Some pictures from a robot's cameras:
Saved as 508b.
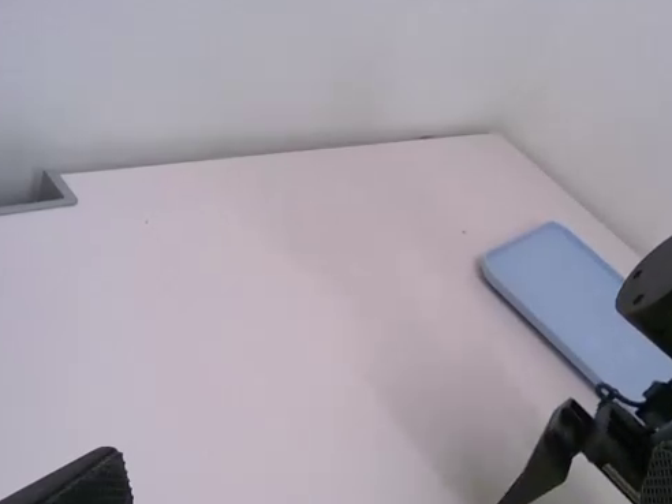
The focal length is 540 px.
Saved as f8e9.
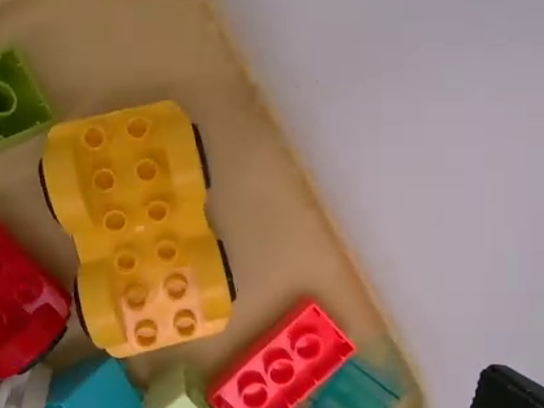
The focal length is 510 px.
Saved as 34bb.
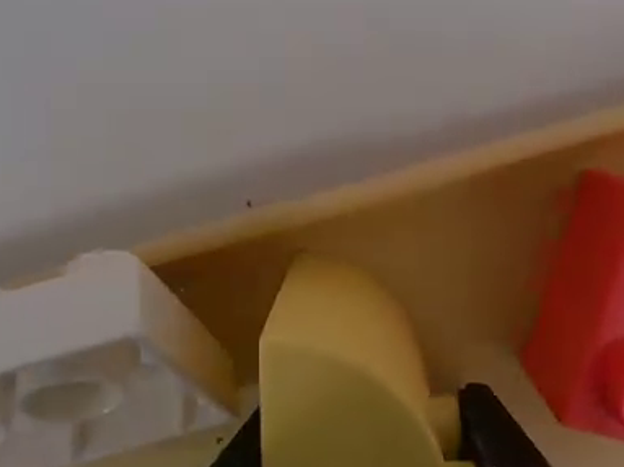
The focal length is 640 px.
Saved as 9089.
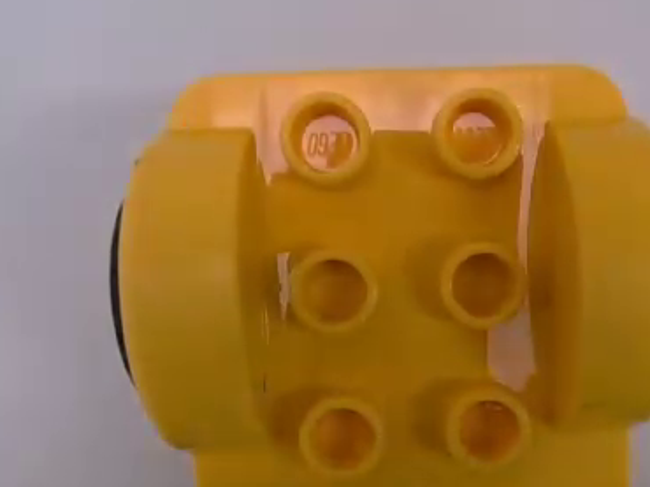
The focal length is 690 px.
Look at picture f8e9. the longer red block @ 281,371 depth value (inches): 9.0
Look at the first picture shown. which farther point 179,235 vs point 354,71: point 354,71
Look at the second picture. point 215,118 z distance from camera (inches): 8.4
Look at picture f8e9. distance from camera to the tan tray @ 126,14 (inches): 7.8
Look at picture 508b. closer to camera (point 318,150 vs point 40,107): point 40,107
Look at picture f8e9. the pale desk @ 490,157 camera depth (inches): 9.9
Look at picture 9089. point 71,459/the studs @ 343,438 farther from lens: point 71,459
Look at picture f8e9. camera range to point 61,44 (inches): 7.7
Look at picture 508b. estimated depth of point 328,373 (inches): 14.5
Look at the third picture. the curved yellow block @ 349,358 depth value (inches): 2.8
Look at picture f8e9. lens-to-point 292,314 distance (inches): 9.0
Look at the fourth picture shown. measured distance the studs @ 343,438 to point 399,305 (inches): 0.6
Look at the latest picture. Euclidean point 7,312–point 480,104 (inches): 3.5
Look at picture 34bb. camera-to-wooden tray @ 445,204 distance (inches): 3.7
